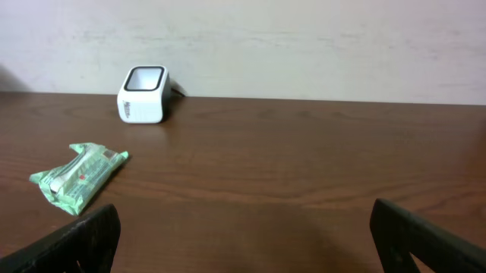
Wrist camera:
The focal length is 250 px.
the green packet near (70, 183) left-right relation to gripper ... left
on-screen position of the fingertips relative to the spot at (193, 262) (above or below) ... above
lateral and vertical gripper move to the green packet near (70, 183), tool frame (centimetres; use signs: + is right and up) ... -20.8, -10.5
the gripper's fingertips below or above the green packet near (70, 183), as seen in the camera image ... below
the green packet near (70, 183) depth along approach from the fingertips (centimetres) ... 17.2
